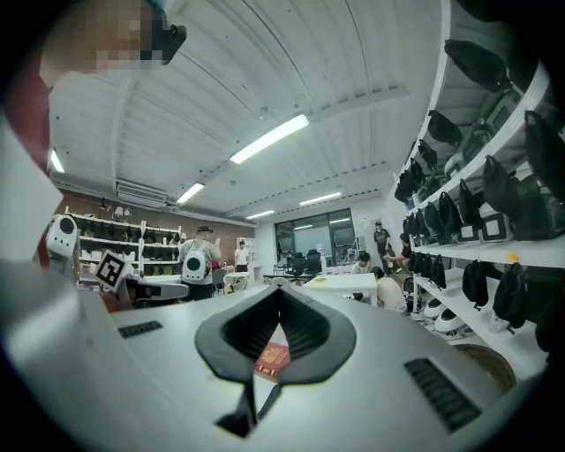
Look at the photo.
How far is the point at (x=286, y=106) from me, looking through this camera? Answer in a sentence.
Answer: The point at (x=286, y=106) is at a depth of 1383 mm.
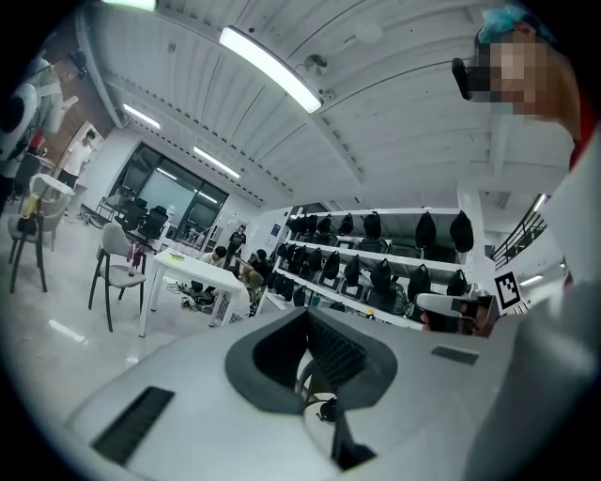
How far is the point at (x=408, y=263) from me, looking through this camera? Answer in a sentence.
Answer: The point at (x=408, y=263) is at a depth of 864 mm.
